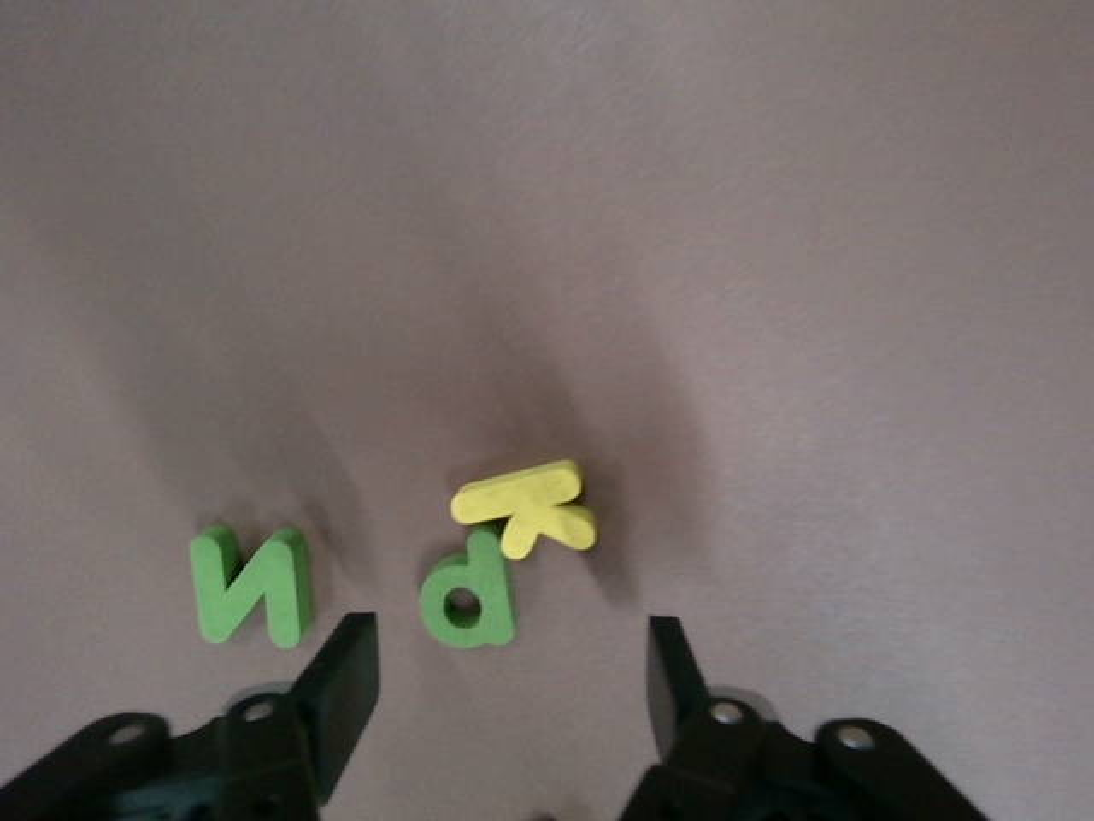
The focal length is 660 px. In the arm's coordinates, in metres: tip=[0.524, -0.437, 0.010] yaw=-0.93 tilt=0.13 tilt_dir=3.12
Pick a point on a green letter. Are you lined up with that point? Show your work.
Green letter: at (465, 596)
Going straight down, the gripper lands at: (519, 635)
Gap right in the picture ≈ -0.014 m
Gap up in the picture ≈ 0.011 m
Picture right, in the arm's axes = (cos(yaw), sin(yaw)) = (cos(-0.93), sin(-0.93)) = (0.598, -0.802)
Picture up, in the arm's axes = (-sin(yaw), cos(yaw)) = (0.802, 0.598)
Move = gap right × picture right + gap up × picture up = -0.014 × (0.598, -0.802) + 0.011 × (0.802, 0.598) = (0.000, 0.018) m
Goal = tip + move = (0.524, -0.437) + (0.000, 0.018) = (0.524, -0.419) m
Distance to move = √(0.000² + 0.018²) = 0.018 m
Lined up (within 0.02 m)? 0.018 < 0.02, so yes
